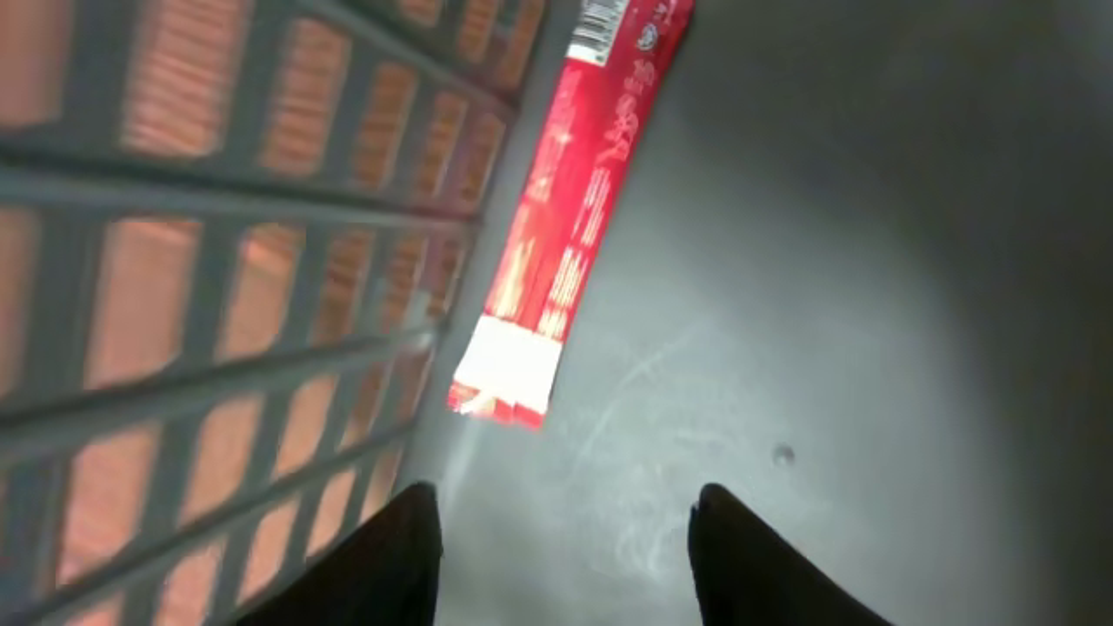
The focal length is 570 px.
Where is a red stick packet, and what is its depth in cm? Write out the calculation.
Location: (566, 207)
Opposite edges: (524, 187), (609, 218)
Size in the image = sqrt((609 - 524)^2 + (218 - 187)^2) = 90 px
True size: about 2.8 cm
Depth = focal length * true size / size in the image = 570 * 2.8 / 90 = 17.7 cm
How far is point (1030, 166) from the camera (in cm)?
15.3
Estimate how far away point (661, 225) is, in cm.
17.6
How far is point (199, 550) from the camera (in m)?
0.115
